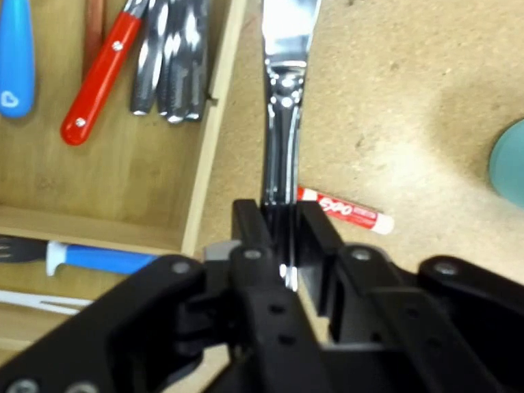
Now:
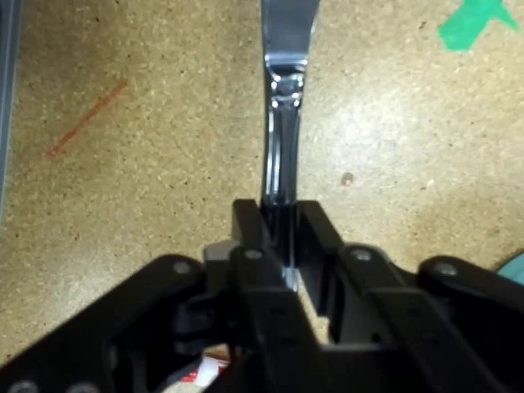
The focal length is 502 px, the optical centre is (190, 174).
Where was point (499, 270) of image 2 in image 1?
[502, 135]
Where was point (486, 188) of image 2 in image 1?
[486, 75]
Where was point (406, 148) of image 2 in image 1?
[431, 47]
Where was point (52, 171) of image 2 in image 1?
hidden
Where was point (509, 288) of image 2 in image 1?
on the gripper
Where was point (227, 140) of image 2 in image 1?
[321, 41]
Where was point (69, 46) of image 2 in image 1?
out of view
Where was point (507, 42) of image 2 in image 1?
out of view
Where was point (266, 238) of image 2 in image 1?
on the gripper
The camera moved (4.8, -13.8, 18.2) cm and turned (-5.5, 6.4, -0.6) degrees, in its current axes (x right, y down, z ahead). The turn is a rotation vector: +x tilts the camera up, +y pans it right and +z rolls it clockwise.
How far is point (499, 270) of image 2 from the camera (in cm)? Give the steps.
In image 1: (502, 135)
Lens distortion: small
Without the rotation = (502, 135) rotated by (5.5, -6.4, 0.6) degrees = (433, 93)
Parallax in y = 93 - 270 = -177 px
Pixels from centre = 93 - 174 = -81 px
Depth = (focal length * move down - pixels from centre * move ahead) / parallax = (502 * (-13.8) - (-81) * 18.2) / (-177) = (-6927.6 - (-1474.2)) / (-177) = -5453.4 / (-177) = 30.8 cm
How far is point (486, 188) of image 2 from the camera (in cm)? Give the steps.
In image 1: (486, 75)
Lens distortion: small
Without the rotation = (486, 75) rotated by (5.5, -6.4, 0.6) degrees = (422, 34)
Parallax in y = 34 - 188 = -154 px
Pixels from centre = 34 - 174 = -140 px
Depth = (focal length * move down - pixels from centre * move ahead) / parallax = (502 * (-13.8) - (-140) * 18.2) / (-154) = (-6927.6 - (-2548)) / (-154) = -4379.6 / (-154) = 28.4 cm
